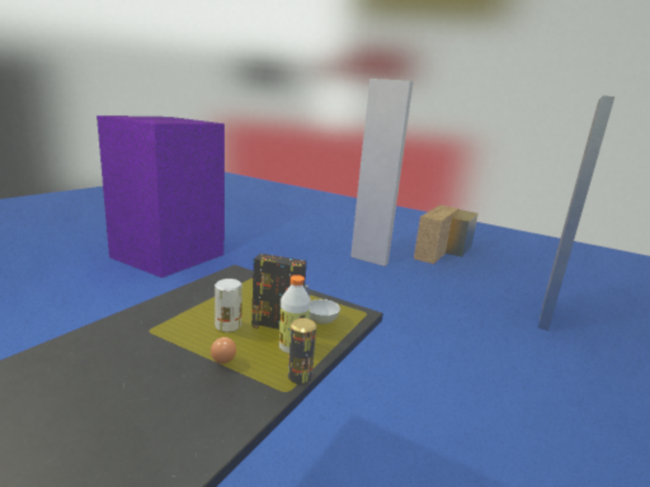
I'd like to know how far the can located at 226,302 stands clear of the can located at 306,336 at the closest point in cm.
21.7
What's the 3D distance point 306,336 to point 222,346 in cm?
19.9
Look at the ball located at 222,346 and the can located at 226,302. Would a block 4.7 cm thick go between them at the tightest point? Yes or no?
yes
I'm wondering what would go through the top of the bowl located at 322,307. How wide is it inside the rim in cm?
8.7
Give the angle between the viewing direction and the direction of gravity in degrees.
71
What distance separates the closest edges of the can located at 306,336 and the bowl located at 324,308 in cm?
19.4
